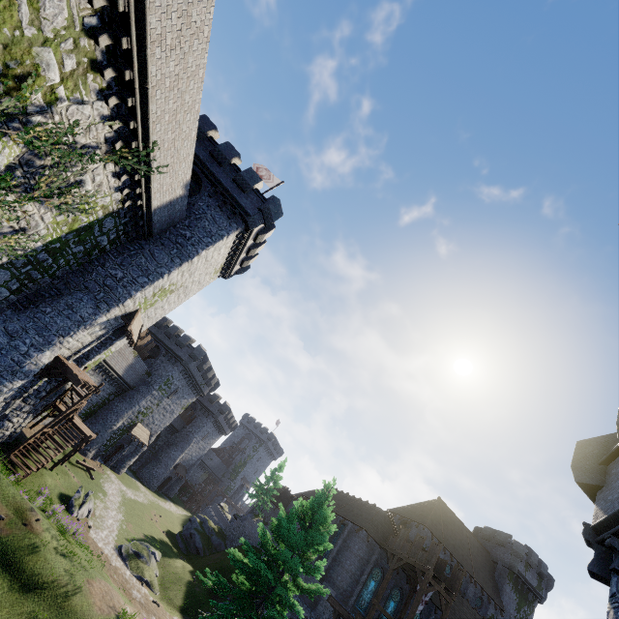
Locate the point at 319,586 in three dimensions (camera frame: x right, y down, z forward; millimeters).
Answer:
(506, 13814, 15430)

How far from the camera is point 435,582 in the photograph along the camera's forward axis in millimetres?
25719

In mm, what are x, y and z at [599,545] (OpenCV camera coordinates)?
(9030, 7372, 9648)

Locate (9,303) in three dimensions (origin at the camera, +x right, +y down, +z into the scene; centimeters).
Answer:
(-1515, -32, 1562)

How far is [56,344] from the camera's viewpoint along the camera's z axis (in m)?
16.0

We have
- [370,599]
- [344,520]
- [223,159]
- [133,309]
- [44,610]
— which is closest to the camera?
[44,610]

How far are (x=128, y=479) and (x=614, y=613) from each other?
50455mm

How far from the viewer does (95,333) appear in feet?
61.3

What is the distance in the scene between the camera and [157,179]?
1524cm

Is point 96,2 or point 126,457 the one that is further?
point 126,457

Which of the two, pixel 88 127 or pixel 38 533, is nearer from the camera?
pixel 88 127

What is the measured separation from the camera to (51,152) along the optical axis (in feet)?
35.0

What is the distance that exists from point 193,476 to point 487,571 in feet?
177

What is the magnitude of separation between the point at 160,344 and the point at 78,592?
31.8 meters

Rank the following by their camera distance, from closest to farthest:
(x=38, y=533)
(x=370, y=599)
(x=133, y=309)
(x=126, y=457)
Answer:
1. (x=38, y=533)
2. (x=133, y=309)
3. (x=370, y=599)
4. (x=126, y=457)

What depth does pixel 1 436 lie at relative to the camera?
62.6 feet

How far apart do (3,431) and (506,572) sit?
5757 centimetres

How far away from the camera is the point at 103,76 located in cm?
965

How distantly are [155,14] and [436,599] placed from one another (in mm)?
48814

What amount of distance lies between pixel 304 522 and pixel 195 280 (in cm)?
1884

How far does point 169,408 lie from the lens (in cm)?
4391

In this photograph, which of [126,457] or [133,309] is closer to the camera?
[133,309]

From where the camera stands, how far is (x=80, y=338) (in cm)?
1775
